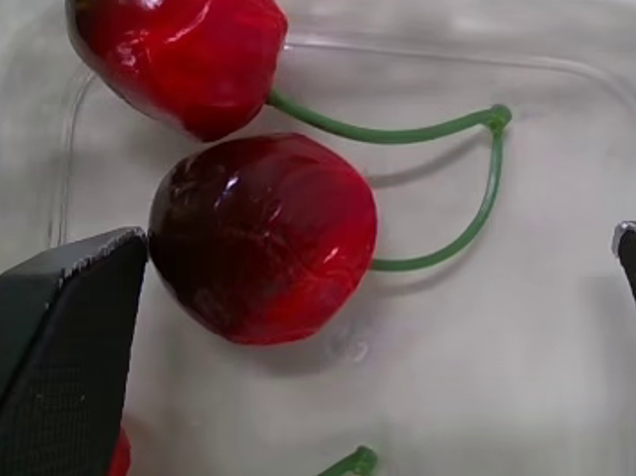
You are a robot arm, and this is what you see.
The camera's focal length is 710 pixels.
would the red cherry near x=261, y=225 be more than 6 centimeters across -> No.
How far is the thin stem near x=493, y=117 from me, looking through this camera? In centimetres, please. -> Around 11.9 centimeters.
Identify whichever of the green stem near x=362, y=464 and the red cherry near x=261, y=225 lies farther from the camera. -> The green stem.
